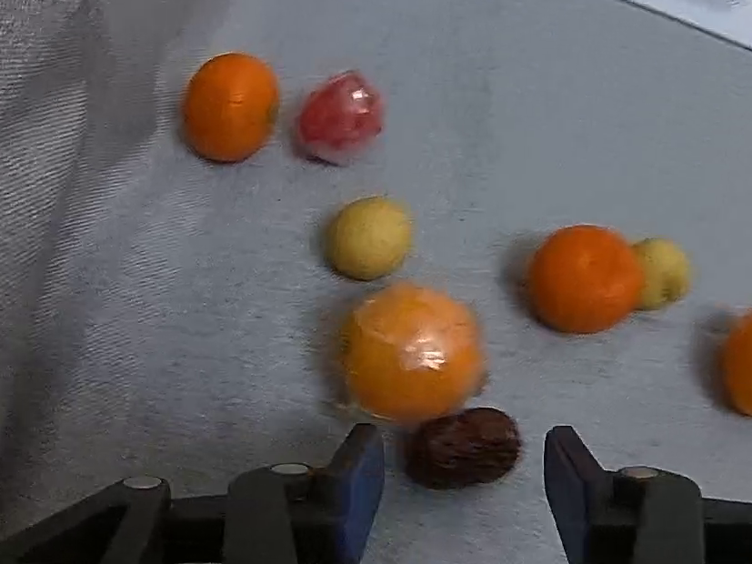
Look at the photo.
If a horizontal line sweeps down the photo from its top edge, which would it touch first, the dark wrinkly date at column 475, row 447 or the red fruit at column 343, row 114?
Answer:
the red fruit
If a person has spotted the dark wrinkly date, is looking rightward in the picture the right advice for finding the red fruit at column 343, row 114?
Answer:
no
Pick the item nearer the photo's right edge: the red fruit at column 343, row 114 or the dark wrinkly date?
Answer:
the dark wrinkly date
